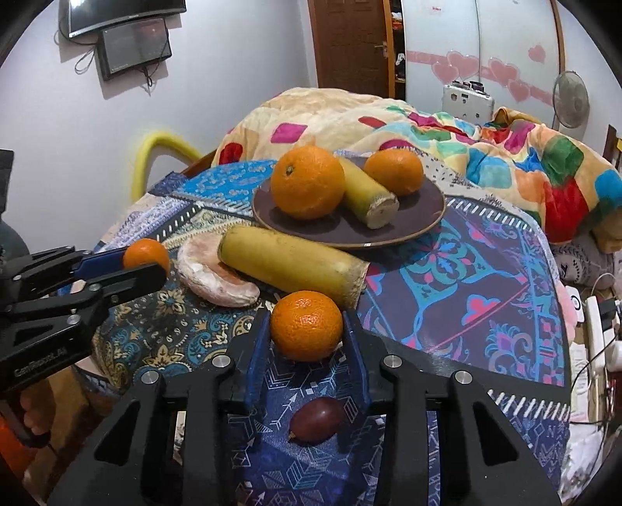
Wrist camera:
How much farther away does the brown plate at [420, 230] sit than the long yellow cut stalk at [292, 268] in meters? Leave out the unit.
0.022
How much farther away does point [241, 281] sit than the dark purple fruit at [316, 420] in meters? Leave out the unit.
0.077
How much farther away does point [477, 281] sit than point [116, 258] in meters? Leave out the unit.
0.026
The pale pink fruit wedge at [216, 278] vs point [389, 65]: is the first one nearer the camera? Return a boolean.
true
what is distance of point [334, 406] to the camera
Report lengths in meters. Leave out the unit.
0.094
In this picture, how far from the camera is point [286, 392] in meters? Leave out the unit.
0.114
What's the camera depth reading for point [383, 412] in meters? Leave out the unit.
0.063
